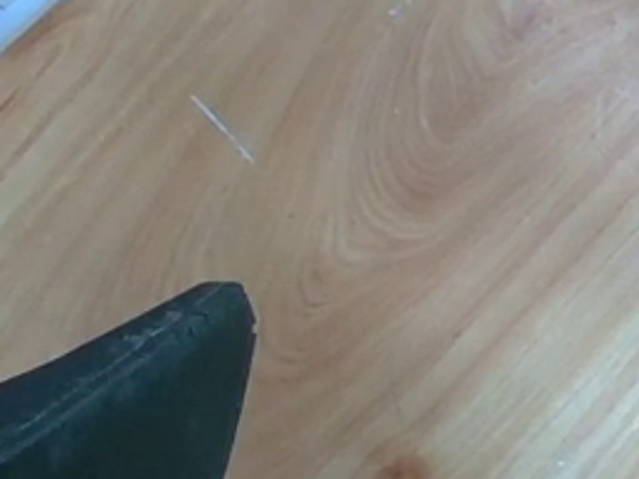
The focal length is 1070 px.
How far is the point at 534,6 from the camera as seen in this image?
28.3cm

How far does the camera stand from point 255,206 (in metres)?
0.288

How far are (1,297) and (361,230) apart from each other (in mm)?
90

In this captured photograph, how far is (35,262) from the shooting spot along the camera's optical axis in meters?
0.290

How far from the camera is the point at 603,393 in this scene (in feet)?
0.955

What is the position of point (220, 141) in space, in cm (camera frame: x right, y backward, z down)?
(-2.4, -28.7, -2.5)

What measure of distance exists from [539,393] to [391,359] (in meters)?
0.042

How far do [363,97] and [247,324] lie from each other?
138mm

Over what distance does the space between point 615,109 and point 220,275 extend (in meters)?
0.114

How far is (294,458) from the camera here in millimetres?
293

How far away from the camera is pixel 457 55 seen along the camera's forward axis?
28.4 cm

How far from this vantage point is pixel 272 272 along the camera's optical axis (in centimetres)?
28.9

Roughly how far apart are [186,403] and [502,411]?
6.82 inches

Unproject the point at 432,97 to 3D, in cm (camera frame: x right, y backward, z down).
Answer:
(3.1, -28.5, -3.8)

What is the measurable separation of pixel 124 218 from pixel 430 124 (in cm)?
8.2

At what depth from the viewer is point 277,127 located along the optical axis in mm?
286

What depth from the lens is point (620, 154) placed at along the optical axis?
286 mm

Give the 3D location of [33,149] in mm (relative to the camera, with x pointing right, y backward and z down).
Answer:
(-69, -287, -23)
